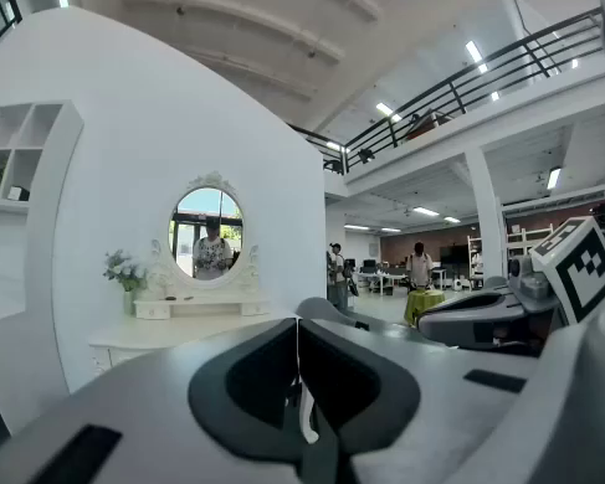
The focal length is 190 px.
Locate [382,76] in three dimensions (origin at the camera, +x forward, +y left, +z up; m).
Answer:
(2.971, -1.721, 3.482)

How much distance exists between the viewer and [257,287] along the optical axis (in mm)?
1142

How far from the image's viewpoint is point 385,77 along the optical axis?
3228 millimetres

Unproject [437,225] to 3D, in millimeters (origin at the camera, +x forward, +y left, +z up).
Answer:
(5586, -4584, 513)

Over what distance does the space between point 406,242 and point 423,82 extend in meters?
4.553

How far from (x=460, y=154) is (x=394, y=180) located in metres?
1.115

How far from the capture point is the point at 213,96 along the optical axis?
1062mm

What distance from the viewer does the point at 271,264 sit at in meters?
1.217

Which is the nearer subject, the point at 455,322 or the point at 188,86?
the point at 455,322

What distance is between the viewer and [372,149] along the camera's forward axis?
11.456 feet

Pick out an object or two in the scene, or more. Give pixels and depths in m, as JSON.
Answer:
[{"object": "dressing table", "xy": [180, 333], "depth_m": 0.667}]

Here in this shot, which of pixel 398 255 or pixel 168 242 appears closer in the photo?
pixel 168 242

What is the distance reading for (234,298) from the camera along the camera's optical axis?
101.7 centimetres

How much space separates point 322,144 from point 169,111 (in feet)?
12.094

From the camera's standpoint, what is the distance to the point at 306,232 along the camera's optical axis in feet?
4.588

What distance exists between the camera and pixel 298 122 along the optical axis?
5.180m

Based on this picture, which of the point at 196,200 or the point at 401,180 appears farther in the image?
the point at 401,180

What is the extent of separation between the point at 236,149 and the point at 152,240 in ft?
2.557
